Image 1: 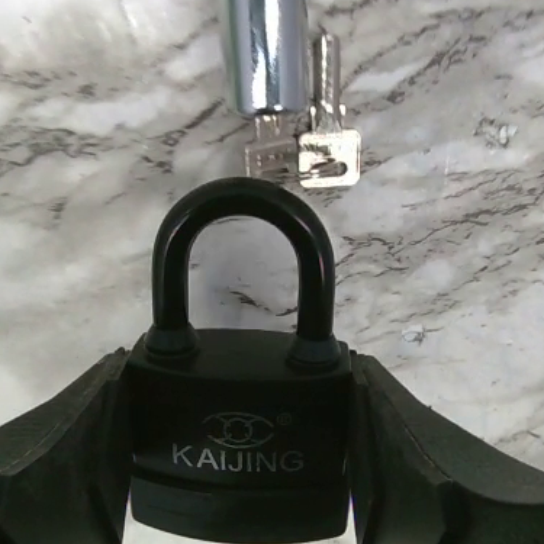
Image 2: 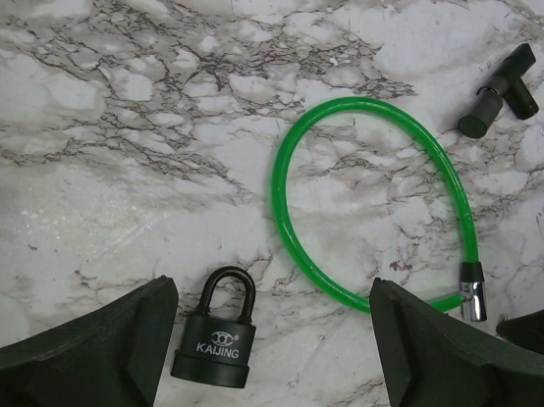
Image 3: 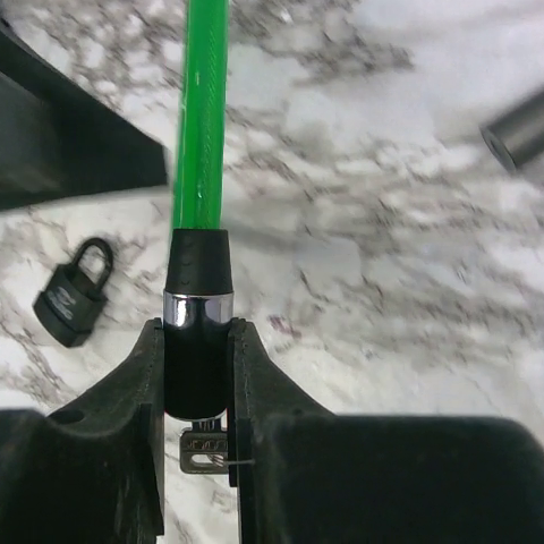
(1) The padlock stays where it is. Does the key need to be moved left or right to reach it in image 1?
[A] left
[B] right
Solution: A
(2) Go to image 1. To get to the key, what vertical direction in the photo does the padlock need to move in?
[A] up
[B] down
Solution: A
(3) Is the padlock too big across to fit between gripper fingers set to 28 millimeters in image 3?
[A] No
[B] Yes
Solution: B
